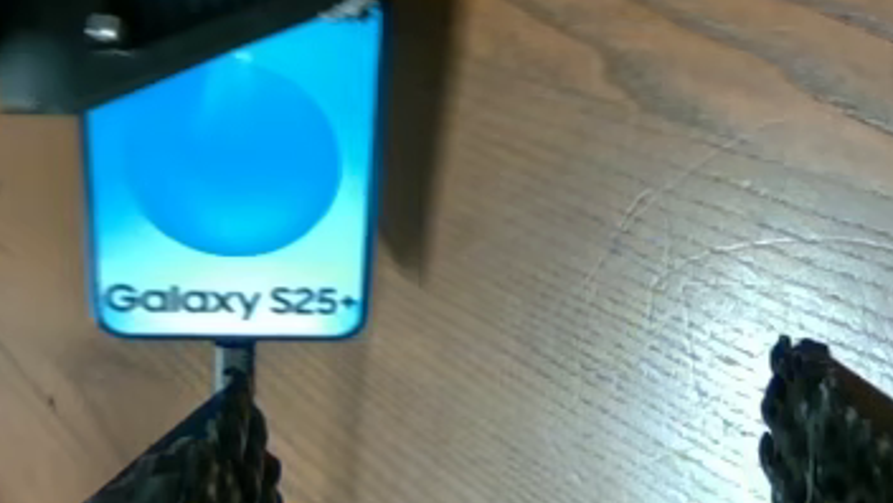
### Is the phone @ 232,161 right of the gripper or left of it?
Left.

### How far ahead of your fingertips is the phone @ 232,161, counting only the way the gripper faces? (Unit: inches) No need to be exact. Don't use digits.
Four inches.

